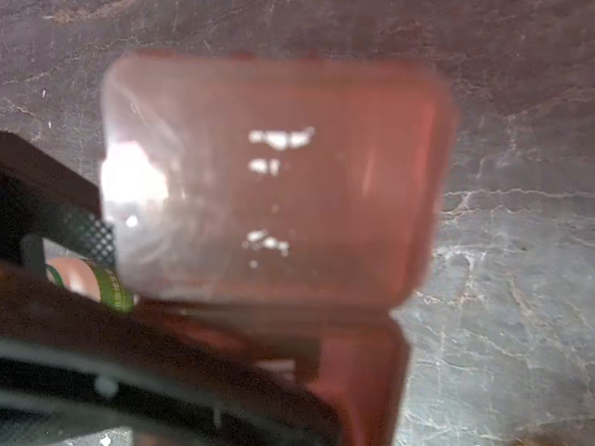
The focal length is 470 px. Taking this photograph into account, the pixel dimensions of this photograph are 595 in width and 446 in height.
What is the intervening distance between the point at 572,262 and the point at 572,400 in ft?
0.214

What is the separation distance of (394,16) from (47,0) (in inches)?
12.21

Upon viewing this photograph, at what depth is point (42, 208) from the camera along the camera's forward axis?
85 millimetres

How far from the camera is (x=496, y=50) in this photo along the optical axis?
28.5cm

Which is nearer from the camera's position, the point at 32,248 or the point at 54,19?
the point at 32,248

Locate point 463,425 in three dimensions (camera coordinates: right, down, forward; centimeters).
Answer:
(8.9, 10.4, 25.9)

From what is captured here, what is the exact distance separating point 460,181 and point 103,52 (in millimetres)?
293

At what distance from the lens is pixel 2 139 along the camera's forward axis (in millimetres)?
94

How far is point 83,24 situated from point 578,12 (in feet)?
1.164

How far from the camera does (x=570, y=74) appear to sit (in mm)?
271

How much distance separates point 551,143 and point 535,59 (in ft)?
0.149

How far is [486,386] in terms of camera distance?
0.259 m

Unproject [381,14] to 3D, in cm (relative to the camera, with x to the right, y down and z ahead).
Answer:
(5.0, -12.0, 30.9)

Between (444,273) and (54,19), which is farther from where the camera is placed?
(54,19)

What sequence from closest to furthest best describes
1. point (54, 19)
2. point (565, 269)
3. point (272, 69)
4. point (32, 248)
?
point (272, 69) → point (32, 248) → point (565, 269) → point (54, 19)

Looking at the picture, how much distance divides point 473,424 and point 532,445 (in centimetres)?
2.8

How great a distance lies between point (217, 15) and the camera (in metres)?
0.350

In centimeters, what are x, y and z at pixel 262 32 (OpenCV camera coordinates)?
(-2.6, -12.3, 33.5)

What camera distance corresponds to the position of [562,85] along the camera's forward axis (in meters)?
0.271

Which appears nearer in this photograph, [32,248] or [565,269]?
[32,248]

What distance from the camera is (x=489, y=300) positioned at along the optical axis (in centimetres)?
26.5

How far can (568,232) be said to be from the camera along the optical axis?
259 millimetres

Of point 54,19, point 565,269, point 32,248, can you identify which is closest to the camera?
point 32,248
